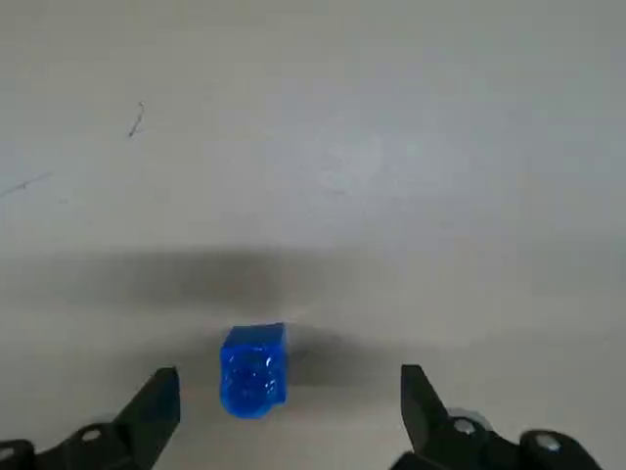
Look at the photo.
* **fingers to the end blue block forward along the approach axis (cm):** 1.4
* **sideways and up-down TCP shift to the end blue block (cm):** left 1.9, then up 0.0
